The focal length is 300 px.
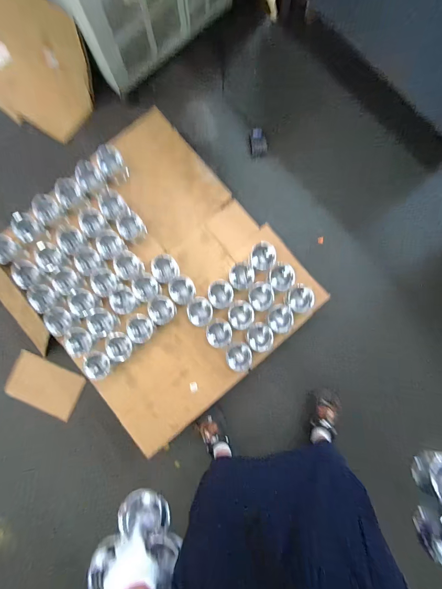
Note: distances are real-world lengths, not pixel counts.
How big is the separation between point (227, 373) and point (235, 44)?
5.178 feet

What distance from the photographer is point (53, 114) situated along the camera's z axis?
54.52 inches

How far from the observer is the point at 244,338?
3.706 ft

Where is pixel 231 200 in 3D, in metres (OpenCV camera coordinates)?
(0.043, -0.376, 1.185)

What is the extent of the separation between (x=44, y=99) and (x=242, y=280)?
1268mm

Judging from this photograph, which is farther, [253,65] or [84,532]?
[253,65]

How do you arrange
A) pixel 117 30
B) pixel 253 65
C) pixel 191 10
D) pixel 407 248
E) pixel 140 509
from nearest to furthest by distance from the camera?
pixel 140 509 < pixel 117 30 < pixel 191 10 < pixel 253 65 < pixel 407 248

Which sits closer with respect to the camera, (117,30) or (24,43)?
(117,30)

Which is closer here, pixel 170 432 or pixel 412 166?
pixel 170 432

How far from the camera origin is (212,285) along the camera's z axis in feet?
3.65

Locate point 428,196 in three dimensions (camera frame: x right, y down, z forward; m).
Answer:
(1.014, -0.477, 1.454)

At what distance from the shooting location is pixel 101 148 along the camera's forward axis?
1142 millimetres

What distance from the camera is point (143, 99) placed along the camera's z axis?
1380 millimetres

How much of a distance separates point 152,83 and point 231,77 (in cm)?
37.7

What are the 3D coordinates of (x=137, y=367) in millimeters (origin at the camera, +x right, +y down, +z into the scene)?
(-317, 278, 1131)

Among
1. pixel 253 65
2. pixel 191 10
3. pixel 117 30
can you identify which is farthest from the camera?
pixel 253 65

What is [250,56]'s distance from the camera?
1.41 meters

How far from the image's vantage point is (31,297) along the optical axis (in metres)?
1.08

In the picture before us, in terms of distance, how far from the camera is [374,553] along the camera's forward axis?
0.51 metres

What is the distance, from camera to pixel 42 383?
1.30m

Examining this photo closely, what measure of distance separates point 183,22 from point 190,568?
1795 mm

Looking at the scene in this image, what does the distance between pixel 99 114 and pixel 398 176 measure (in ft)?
4.87

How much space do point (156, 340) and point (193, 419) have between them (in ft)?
1.07
